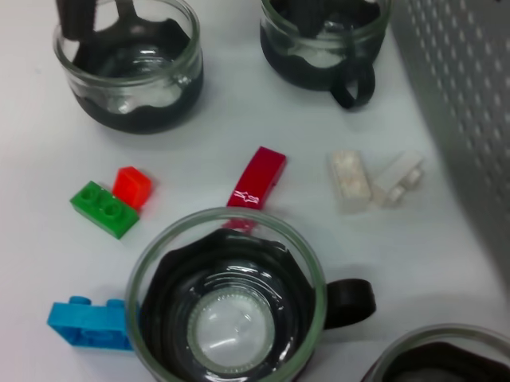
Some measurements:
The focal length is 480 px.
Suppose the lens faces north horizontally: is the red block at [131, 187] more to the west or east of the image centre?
West.
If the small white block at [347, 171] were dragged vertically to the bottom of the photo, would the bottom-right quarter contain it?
Yes.
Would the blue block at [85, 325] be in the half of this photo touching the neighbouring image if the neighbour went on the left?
Yes.
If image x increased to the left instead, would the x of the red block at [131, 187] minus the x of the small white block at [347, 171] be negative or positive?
Positive.
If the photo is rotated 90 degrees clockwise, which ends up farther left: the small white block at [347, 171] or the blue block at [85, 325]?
The blue block.
